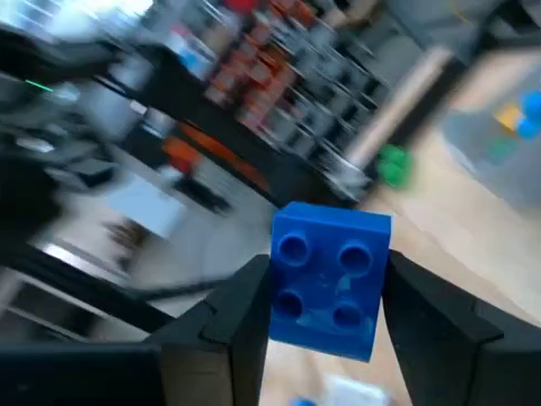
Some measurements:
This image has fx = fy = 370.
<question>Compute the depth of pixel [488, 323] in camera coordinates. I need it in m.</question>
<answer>About 0.060 m.</answer>
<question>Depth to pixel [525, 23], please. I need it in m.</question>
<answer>0.573 m.</answer>
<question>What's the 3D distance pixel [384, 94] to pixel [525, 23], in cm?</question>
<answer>roughly 171.0 cm</answer>
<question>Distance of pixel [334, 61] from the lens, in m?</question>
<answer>Roughly 2.116 m from the viewpoint.</answer>
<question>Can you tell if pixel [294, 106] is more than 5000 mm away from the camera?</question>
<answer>no</answer>
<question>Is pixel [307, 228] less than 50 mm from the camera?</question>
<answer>no</answer>
